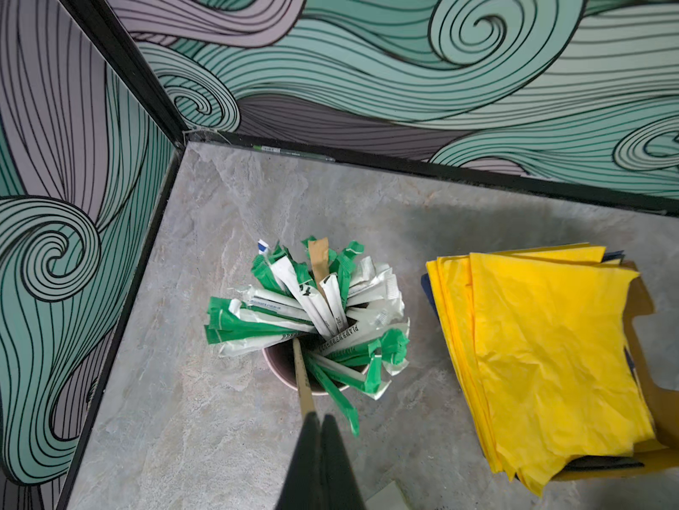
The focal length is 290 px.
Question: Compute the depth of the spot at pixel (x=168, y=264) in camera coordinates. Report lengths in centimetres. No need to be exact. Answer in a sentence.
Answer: Relative to the camera, the spot at pixel (x=168, y=264) sits at a depth of 42 centimetres.

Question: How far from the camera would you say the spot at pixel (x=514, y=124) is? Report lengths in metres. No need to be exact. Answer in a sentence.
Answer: The spot at pixel (x=514, y=124) has a depth from the camera of 0.41 metres.

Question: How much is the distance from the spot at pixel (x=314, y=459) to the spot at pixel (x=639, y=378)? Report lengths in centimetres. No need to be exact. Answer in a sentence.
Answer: The distance from the spot at pixel (x=314, y=459) to the spot at pixel (x=639, y=378) is 49 centimetres.

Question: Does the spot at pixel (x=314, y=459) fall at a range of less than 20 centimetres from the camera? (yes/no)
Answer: Yes.

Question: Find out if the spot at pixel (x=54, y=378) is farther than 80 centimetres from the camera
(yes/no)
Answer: No.

